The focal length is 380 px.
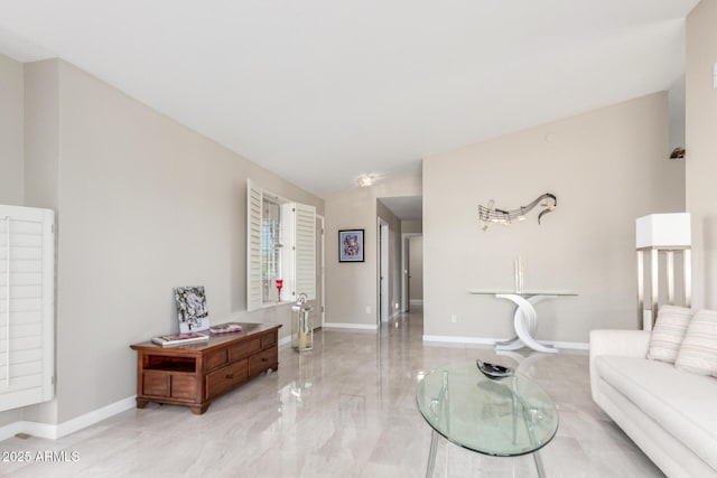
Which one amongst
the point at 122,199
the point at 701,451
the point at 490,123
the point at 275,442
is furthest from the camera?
the point at 490,123

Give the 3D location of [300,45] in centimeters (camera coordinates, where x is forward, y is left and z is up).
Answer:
(261, 39, 132)

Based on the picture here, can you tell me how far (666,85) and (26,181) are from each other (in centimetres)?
640

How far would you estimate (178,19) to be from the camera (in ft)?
7.20

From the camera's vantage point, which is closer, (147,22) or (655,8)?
(147,22)

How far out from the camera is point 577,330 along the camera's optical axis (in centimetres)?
503

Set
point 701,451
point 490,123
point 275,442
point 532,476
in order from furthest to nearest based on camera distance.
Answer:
point 490,123 > point 275,442 > point 532,476 > point 701,451

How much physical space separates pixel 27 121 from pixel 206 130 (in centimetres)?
137

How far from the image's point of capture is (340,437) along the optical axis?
2.46 meters

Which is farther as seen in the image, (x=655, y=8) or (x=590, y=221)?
(x=590, y=221)

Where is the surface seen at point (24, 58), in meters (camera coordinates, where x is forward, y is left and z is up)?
(2.49, 2.17, 1.17)

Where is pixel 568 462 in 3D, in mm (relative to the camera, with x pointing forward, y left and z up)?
(2146, -1174, -1253)

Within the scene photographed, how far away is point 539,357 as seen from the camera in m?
4.60

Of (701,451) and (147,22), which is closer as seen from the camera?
(701,451)

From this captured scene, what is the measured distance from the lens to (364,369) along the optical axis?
160 inches

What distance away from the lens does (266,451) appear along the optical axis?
2.26 meters

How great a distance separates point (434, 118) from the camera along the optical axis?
14.3ft

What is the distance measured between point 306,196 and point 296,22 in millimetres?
3891

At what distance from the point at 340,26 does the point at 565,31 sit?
1890 millimetres

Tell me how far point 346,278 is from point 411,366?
2.75 m

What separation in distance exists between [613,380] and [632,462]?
0.46 metres

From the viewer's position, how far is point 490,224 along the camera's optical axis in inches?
213

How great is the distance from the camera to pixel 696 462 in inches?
64.5
